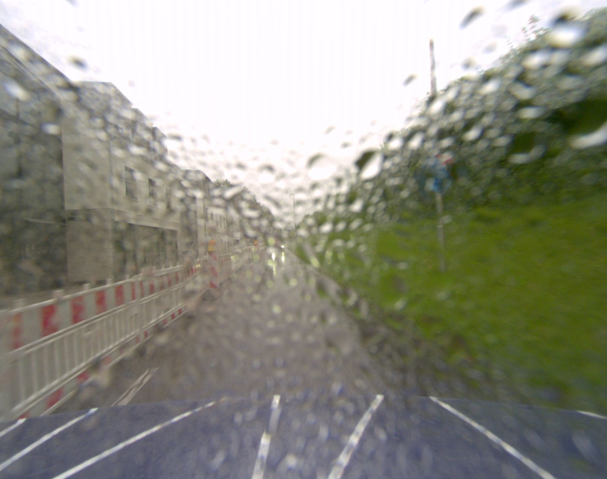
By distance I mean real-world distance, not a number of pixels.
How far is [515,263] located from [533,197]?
3037 millimetres

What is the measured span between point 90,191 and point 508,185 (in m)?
13.9

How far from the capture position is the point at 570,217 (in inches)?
240

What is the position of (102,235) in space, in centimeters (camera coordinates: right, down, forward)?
(-852, -15, 1218)

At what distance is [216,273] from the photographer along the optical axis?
33.5 feet

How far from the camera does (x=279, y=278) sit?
515 inches

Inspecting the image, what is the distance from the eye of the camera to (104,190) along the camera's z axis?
11.3m

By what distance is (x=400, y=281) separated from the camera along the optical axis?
7903mm

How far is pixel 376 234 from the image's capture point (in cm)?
1572

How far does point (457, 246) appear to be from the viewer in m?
8.01

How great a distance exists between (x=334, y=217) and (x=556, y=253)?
936 inches

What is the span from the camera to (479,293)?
5489 millimetres

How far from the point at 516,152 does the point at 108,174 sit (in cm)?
1350

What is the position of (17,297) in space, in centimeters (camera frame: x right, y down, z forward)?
(-906, 184, 885)

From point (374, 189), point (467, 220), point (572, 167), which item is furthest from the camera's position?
point (374, 189)

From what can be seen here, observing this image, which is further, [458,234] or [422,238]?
[422,238]

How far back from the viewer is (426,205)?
1289 centimetres

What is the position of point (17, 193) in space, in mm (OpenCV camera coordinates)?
(-9276, -1480, 9098)

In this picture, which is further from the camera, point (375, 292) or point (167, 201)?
point (167, 201)

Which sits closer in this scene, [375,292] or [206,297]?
[375,292]

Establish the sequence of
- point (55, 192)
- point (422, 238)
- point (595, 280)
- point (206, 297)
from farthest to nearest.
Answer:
1. point (55, 192)
2. point (422, 238)
3. point (206, 297)
4. point (595, 280)

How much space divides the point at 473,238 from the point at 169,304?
6.99 metres

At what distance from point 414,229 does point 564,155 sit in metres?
5.77
